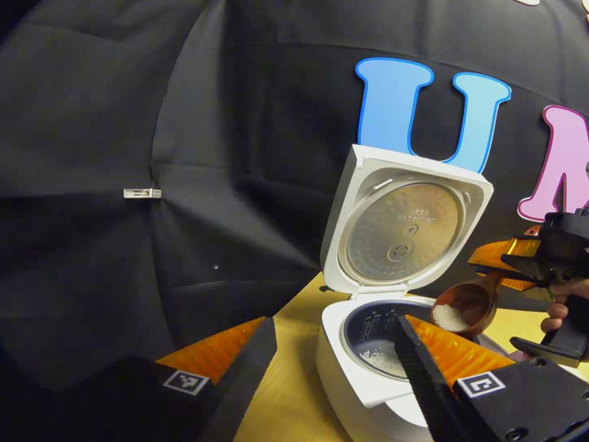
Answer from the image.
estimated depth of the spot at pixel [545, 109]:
11.9 in.
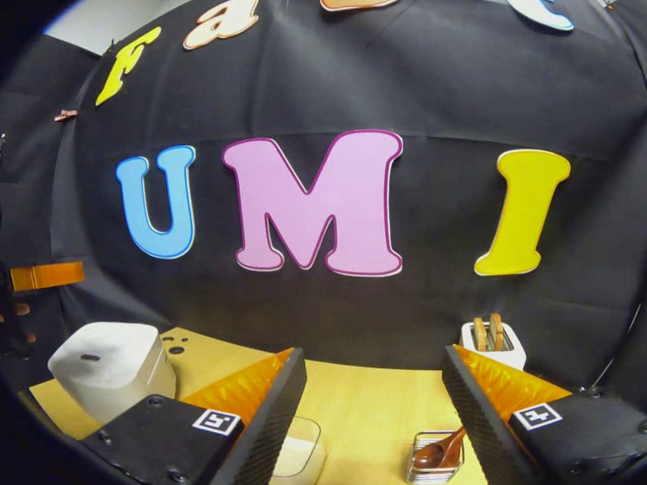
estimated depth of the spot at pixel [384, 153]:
17.5 in.
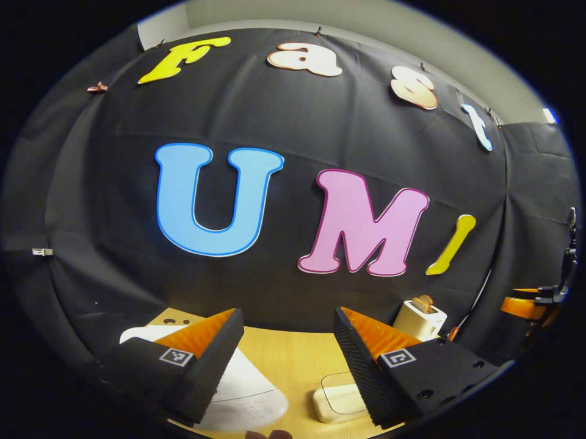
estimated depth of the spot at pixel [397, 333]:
3.1 in.
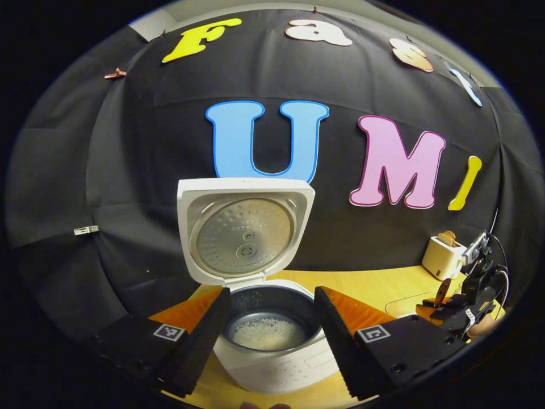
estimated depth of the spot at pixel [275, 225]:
13.3 in.
